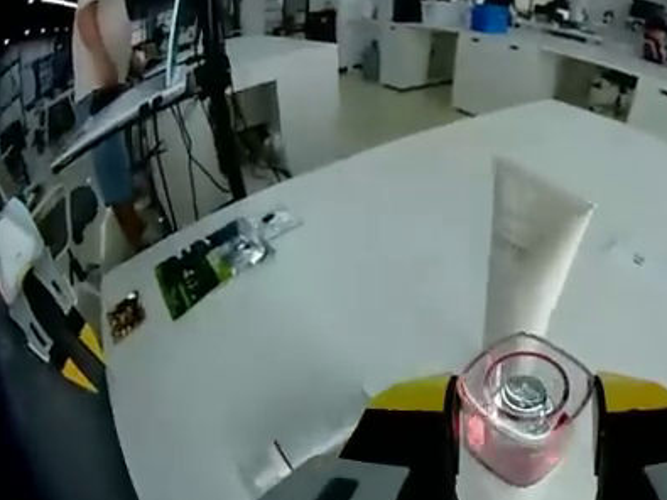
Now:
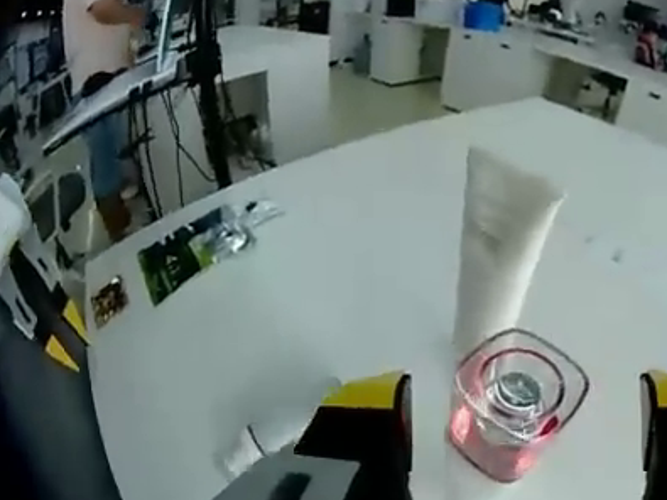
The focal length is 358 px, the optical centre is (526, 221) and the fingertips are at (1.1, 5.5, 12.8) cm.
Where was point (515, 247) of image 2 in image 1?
[543, 257]
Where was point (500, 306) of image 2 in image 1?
[529, 314]
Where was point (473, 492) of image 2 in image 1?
[495, 497]
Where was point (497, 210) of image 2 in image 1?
[525, 222]
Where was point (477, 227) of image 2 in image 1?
[505, 239]
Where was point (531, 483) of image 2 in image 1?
[555, 484]
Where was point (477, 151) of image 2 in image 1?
[501, 162]
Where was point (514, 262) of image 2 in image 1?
[542, 272]
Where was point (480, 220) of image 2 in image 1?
[508, 232]
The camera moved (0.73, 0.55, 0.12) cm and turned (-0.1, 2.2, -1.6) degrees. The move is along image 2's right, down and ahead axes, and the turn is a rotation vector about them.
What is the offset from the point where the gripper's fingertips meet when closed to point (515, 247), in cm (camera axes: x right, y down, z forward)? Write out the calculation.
Match in image 1: (543, 257)
Lens distortion: small
Corrected for the turn = (543, 257) rotated by (0.1, -2.2, 1.6) degrees = (528, 257)
Parallax in x = 528 - 515 = 13 px
Pixels from centre = 528 - 526 = 2 px
Depth = (focal length × move right - pixels from centre × move ahead) / parallax = (358 × 0.73 - 2 × 0.12) / 13 = (261.34 - 0.24) / 13 = 261.1 / 13 = 20.1 cm
Right of the camera = (x - centre x) × depth / focal length = (515 - 526) × 20.1 / 358 = -0.6 cm
Down from the camera = (y - centre y) × depth / focal length = (247 - 221) × 20.1 / 358 = 1.5 cm
From the fingertips = (right, down, depth) - fingertips = (-0.6, 1.5, 20.1) - (1.1, 5.5, 12.8) = (-1.7, -4.0, 7.3) cm
Between the fingers? no
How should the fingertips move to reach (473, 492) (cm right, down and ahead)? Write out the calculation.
Match in image 1: (495, 497)
Lens distortion: too large to triangulate
Depth ≈ 18.9 cm
Right of the camera ≈ -3.6 cm
Down from the camera ≈ 18.4 cm
From the fingertips = (right, down, depth) - fingertips = (-3.6, 18.4, 18.9) - (1.1, 5.5, 12.8) = (-4.7, 12.9, 6.1) cm
Between the fingers? no
